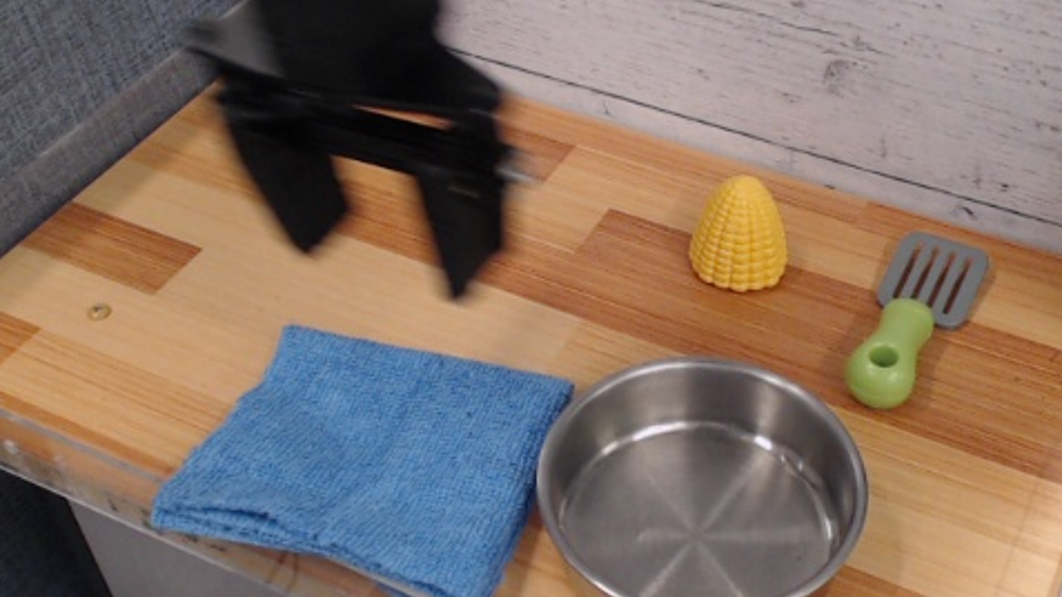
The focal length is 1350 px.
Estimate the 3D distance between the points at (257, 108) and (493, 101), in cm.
8.2
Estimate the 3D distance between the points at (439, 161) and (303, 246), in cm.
7.9
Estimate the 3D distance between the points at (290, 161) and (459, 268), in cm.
6.3
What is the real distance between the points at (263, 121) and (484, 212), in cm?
6.6
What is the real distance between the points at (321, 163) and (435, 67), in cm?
6.9
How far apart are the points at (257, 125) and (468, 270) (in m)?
0.07
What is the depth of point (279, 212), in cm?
39.9
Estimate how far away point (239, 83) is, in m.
0.38
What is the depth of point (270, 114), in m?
0.38
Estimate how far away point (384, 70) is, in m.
0.35
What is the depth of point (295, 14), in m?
0.34
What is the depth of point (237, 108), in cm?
37.8
